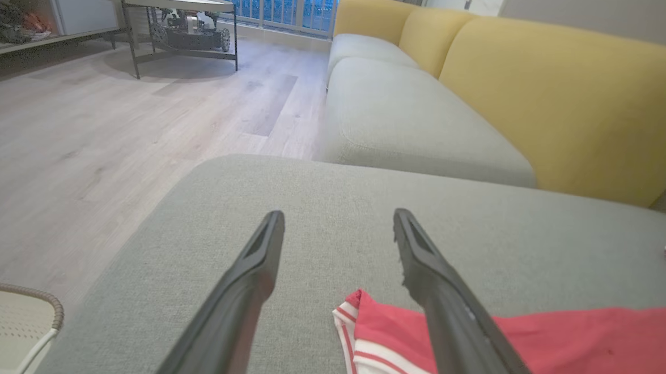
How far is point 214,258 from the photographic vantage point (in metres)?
0.292

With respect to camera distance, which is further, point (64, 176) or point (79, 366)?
point (64, 176)

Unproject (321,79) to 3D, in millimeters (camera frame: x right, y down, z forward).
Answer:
(-88, -790, 1985)

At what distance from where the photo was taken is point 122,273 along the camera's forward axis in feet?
0.898

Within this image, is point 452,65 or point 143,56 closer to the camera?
point 452,65

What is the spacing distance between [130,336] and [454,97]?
3.652ft

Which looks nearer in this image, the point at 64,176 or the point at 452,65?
the point at 64,176

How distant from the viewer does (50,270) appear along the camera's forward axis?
629 mm

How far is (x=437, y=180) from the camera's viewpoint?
46.5cm

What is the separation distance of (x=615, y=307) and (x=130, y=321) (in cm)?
48.8

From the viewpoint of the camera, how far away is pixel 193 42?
6.721ft

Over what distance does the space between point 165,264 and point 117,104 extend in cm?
136.9

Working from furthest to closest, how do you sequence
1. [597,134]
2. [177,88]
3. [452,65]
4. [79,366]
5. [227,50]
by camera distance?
[227,50] > [177,88] > [452,65] > [597,134] > [79,366]

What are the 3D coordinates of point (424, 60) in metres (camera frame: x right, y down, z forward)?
(0.549, -0.758, 1.602)

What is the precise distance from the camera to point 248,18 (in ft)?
9.312

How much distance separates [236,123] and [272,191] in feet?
3.323

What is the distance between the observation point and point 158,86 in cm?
148.1

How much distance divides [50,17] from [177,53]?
0.654 meters

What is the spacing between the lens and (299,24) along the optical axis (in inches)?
112.91

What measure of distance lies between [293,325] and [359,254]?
104 millimetres

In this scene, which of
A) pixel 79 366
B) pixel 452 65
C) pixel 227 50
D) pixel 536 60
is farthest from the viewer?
pixel 227 50

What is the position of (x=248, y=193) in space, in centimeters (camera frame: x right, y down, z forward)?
(-11.7, 0.9, 38.5)

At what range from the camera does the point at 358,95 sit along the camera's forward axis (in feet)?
2.822
